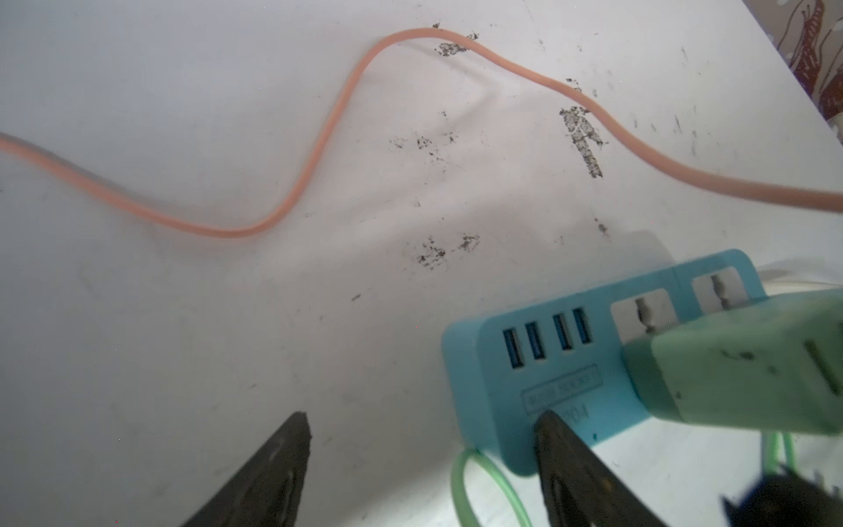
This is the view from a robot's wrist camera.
[request] In the end effector frame, what up/down move lines me up with the blue power strip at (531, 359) in cm?
[reply] 1.1cm up.
[request] What planar nudge makes the fingers point straight at the green charger block in cm?
[reply] 9.0cm right / 2.5cm up.
[request] If I'm looking through this camera, how far away is the blue power strip in cm?
[reply] 10.4cm.
[request] In the left-right direction, how far is the blue power strip from the fingers in cm?
[reply] 3.9cm right.
